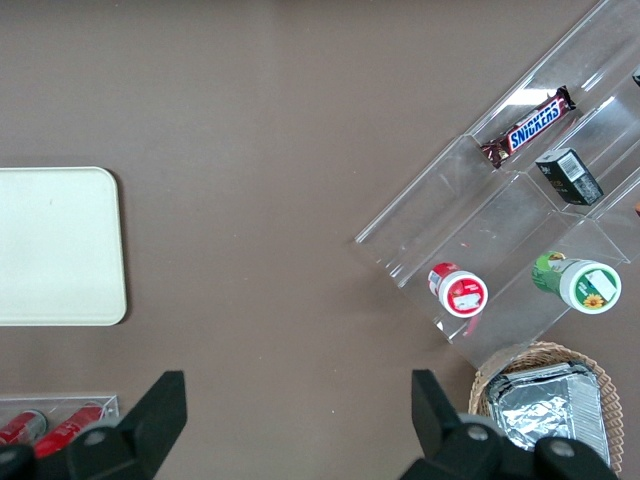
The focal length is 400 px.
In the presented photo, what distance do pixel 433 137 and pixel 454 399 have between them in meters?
0.427

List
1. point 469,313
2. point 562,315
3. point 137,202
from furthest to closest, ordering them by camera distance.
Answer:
point 137,202
point 562,315
point 469,313

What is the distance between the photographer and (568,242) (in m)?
0.569

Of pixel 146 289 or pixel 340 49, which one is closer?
pixel 340 49

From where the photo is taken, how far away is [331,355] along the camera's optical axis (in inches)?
25.39

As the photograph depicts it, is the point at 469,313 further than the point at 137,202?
No

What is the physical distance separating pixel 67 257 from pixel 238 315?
0.947 ft

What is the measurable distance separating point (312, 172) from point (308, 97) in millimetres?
110

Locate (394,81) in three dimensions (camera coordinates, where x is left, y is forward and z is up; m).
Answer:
(-0.100, 0.583, 0.228)

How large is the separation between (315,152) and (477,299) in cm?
32.0

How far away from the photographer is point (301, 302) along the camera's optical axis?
0.635 meters

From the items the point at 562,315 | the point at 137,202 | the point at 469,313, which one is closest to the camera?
the point at 469,313

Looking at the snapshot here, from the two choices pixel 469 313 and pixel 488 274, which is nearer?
pixel 469 313

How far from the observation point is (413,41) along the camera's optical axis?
57.4cm

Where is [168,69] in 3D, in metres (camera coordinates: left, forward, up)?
(0.235, 0.594, 0.250)

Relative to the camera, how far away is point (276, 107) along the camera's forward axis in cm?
59.5

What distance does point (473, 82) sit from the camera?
22.78 inches

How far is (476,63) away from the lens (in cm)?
57.5

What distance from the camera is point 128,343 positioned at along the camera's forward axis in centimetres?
66.0

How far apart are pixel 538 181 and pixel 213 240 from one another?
50.0cm

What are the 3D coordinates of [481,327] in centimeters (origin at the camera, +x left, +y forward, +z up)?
(-22.7, 58.3, -13.3)

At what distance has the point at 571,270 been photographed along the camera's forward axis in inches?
15.67

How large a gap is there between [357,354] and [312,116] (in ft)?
1.252
